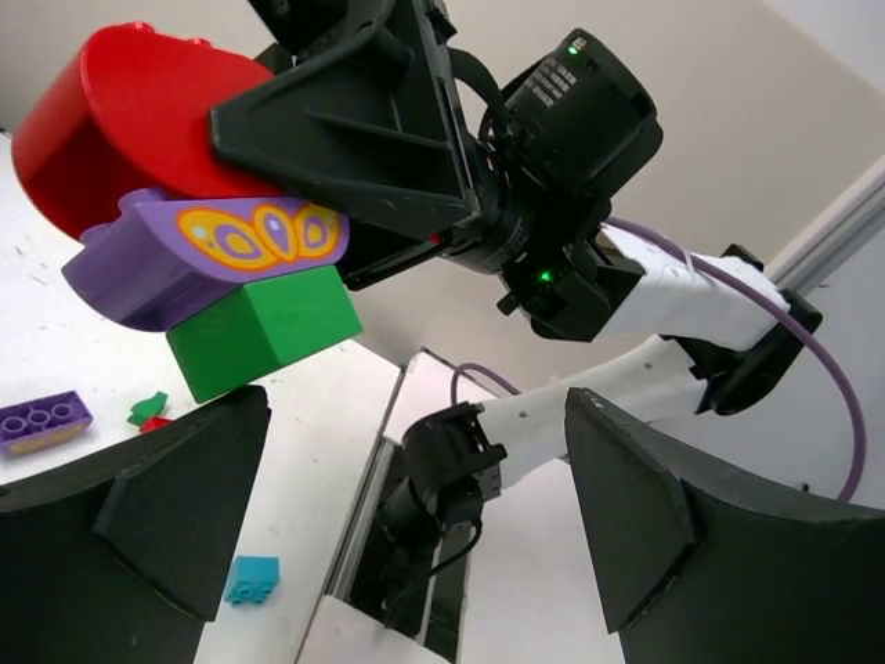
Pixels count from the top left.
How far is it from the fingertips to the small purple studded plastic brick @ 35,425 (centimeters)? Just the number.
38.0
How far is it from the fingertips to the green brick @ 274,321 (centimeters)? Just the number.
4.8
